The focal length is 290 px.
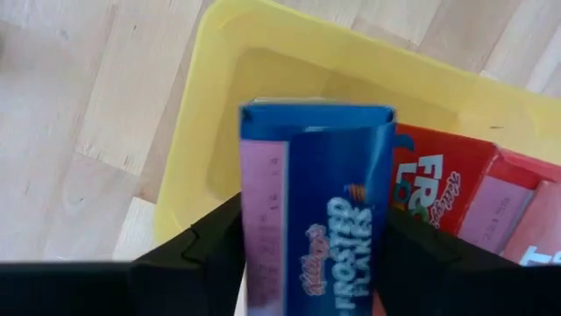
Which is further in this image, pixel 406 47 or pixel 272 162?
pixel 406 47

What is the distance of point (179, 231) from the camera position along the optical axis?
208 millimetres

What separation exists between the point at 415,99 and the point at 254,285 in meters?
0.171

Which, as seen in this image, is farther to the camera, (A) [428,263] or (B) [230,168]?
(B) [230,168]

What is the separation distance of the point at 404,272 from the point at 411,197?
1.30 inches

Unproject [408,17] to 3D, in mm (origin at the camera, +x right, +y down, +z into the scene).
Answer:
(84, -91, 185)

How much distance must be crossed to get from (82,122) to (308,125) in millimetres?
186

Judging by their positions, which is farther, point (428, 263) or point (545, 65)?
point (545, 65)

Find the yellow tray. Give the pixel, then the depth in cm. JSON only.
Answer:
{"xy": [262, 79], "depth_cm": 18.9}

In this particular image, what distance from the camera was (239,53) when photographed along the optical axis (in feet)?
0.609

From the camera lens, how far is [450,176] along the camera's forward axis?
88 mm

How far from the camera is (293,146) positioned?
69 mm

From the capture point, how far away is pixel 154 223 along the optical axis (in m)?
0.206

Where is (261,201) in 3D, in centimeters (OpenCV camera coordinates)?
(-0.4, 1.1, 7.3)

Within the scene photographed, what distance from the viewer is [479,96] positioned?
0.646ft

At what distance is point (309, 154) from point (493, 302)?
0.043 m

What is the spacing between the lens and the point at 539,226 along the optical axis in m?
0.080

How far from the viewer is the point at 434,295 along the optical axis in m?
0.061

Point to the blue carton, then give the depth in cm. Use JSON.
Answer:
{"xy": [316, 202], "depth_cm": 7.1}
